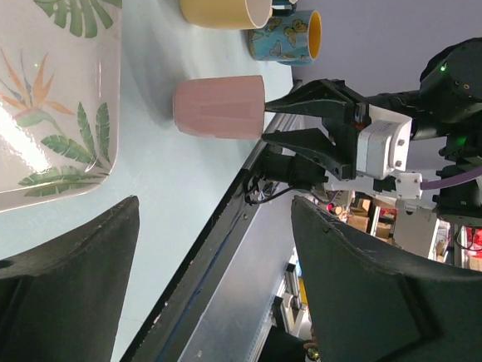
Someone wants to drag the pink mug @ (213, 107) to the tray @ (36, 25). Do they drag it right or left in the picture? Left.
From where the camera sits, is the tray @ (36, 25) farther or closer than the pink mug? Closer.
